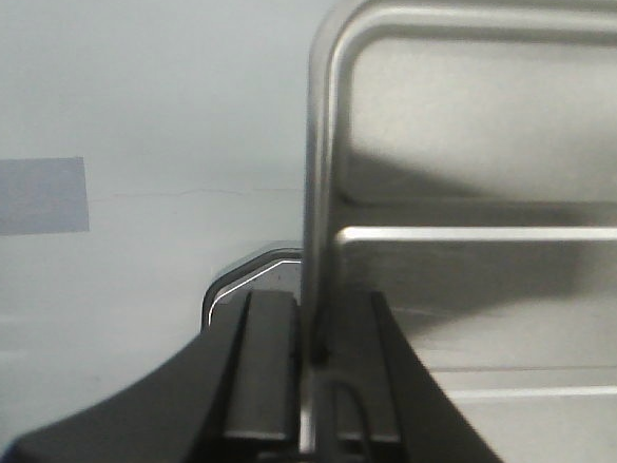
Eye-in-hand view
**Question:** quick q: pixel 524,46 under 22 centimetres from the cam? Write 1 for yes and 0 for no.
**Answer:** 1

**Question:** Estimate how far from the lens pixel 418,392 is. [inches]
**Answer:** 3.1 inches.

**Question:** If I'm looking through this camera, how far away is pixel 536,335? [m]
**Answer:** 0.140 metres.

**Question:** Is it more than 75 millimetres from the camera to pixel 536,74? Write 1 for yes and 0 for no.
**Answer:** 1

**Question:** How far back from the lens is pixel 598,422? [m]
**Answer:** 0.159 metres.

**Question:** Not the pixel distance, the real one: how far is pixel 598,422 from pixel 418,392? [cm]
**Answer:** 11.0 centimetres.

